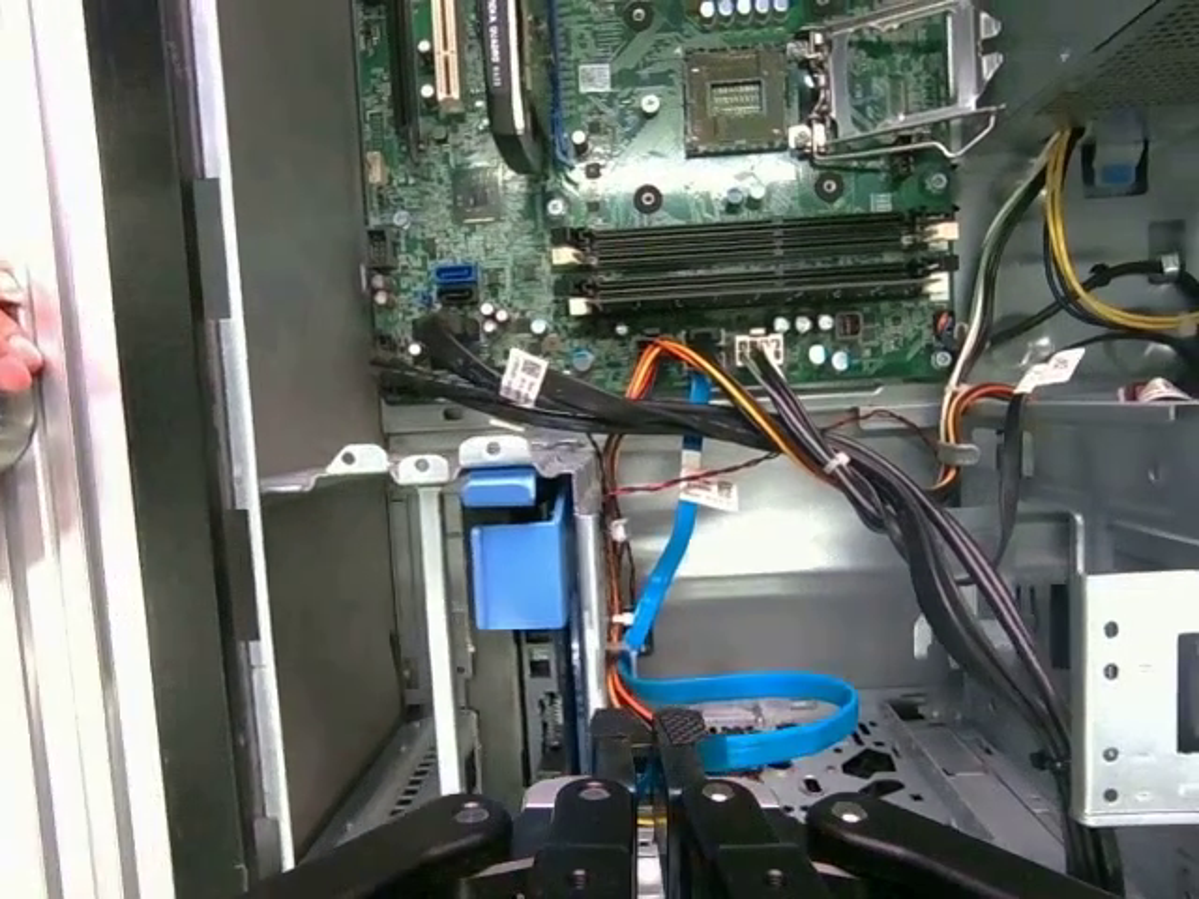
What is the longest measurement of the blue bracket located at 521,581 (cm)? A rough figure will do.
Roughly 4 centimeters.
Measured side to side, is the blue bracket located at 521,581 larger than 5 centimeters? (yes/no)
No.
